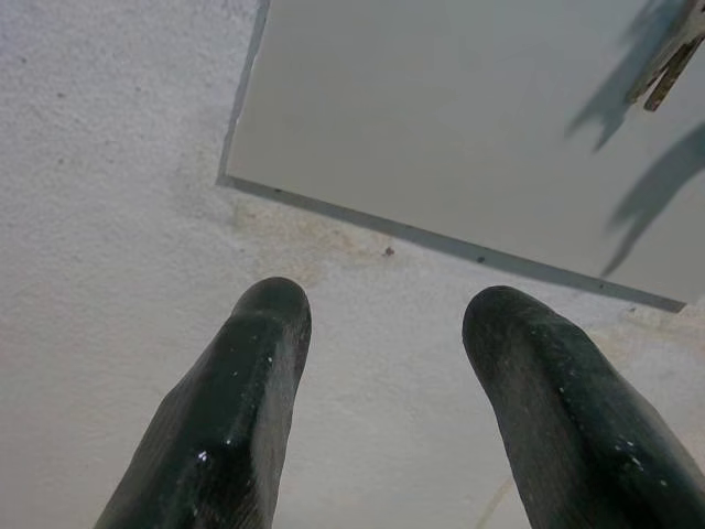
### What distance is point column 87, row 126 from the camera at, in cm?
It's roughly 17.9 cm from the lens.

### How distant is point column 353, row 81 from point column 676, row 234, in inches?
My estimate is 7.3 in.

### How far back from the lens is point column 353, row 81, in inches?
Approximately 7.0 in.

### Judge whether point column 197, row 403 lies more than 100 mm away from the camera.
Nope.

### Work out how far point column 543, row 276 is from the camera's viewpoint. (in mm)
Roughly 243 mm.

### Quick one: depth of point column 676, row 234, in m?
Its depth is about 0.235 m.

